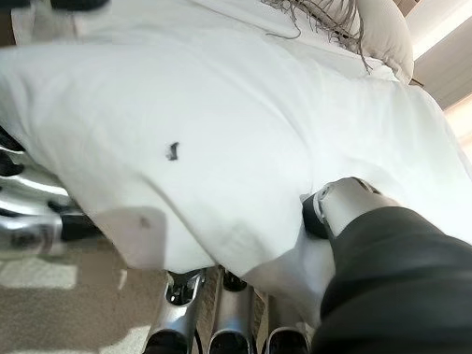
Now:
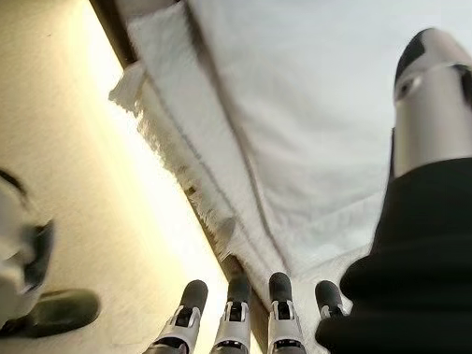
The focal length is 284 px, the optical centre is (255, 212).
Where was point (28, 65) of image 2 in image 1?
out of view
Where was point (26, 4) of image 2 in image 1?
out of view
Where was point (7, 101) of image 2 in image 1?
out of view
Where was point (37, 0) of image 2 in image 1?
out of view
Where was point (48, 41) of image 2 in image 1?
out of view
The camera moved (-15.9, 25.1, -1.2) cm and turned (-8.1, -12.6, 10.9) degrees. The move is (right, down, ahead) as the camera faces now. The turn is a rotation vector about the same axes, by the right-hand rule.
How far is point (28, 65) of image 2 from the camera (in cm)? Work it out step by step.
Same point in image 1: out of view, so can't triangulate
Depth ~ 57.5 cm
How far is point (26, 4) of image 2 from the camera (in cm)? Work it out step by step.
Same point in image 1: out of view, so can't triangulate
Depth ~ 60.5 cm
